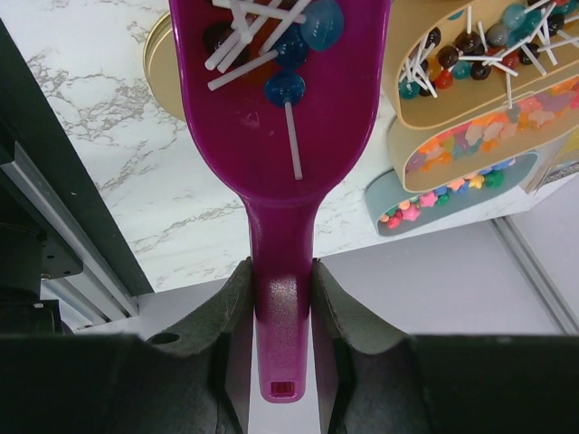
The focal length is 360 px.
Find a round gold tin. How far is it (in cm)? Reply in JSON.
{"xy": [161, 56], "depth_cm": 19.5}
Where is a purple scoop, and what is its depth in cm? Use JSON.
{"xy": [281, 108], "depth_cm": 10.9}
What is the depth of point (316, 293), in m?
0.11
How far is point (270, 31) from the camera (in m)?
0.10
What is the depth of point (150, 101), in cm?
23.2
